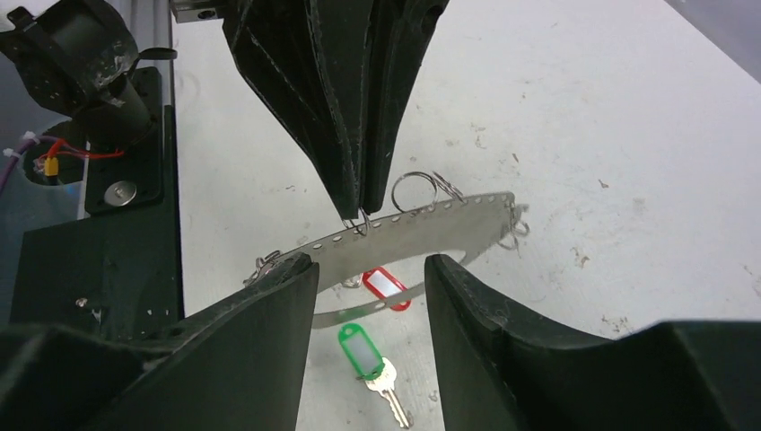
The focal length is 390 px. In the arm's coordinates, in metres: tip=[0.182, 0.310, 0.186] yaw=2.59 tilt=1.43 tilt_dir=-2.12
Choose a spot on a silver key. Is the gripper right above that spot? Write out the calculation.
Silver key: pixel (381, 383)
Where the gripper would land: (370, 362)
Offset right in the picture ≈ 0.008 m
Offset up in the picture ≈ -0.015 m
Picture right, in the arm's axes = (cos(yaw), sin(yaw)) = (cos(2.59), sin(2.59)) = (-0.852, 0.524)
Picture up, in the arm's axes = (-sin(yaw), cos(yaw)) = (-0.524, -0.852)
Move = offset right × picture right + offset up × picture up = 0.008 × (-0.852, 0.524) + (-0.015) × (-0.524, -0.852) = (0.001, 0.017) m
New position = tip + move = (0.182, 0.310) + (0.001, 0.017) = (0.183, 0.327) m
Length of the move = √(0.001² + 0.017²) = 0.017 m
Lined up (within 0.02 m)? 0.017 < 0.02, so yes
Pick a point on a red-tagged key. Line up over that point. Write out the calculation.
Red-tagged key: pixel (379, 280)
Where the gripper would land: (370, 362)
Offset right in the picture ≈ 0.006 m
Offset up in the picture ≈ 0.070 m
Picture right, in the arm's axes = (cos(yaw), sin(yaw)) = (cos(2.59), sin(2.59)) = (-0.852, 0.524)
Picture up, in the arm's axes = (-sin(yaw), cos(yaw)) = (-0.524, -0.852)
Move = offset right × picture right + offset up × picture up = 0.006 × (-0.852, 0.524) + 0.070 × (-0.524, -0.852) = (-0.042, -0.056) m
New position = tip + move = (0.182, 0.310) + (-0.042, -0.056) = (0.140, 0.254) m
Length of the move = √((-0.042)² + (-0.056)²) = 0.070 m
Lined up already (within 0.02 m)? 0.070 ≥ 0.02, so no
